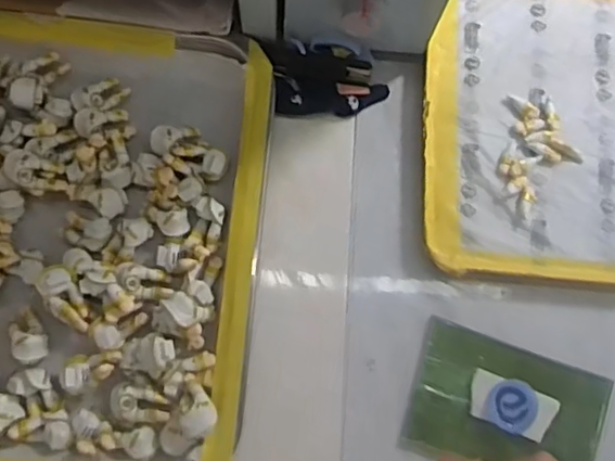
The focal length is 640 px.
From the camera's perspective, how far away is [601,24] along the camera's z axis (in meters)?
0.405

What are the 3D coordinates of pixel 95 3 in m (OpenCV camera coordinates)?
(-0.124, -0.133, 0.371)

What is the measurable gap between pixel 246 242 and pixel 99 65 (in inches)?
5.63

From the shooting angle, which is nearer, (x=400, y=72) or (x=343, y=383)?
(x=343, y=383)

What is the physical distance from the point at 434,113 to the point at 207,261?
0.161 metres

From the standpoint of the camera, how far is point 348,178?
1.262ft

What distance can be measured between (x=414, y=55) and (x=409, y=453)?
0.230m

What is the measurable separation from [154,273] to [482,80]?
22.8 centimetres

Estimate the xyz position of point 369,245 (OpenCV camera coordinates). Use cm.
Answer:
(3.6, 0.8, 37.6)

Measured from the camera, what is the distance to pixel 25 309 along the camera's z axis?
13.88 inches

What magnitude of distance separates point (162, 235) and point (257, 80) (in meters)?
0.104

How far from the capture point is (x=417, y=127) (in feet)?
1.276

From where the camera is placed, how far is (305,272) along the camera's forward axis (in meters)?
0.373

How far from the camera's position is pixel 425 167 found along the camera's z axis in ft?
1.242

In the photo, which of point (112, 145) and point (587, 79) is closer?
point (112, 145)

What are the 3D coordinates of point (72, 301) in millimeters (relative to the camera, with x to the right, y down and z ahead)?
(-123, 36, 337)

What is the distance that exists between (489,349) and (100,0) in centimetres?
30.1

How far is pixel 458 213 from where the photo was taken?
0.376m

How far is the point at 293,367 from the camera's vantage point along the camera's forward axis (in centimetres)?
36.6

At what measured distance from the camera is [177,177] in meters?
0.364
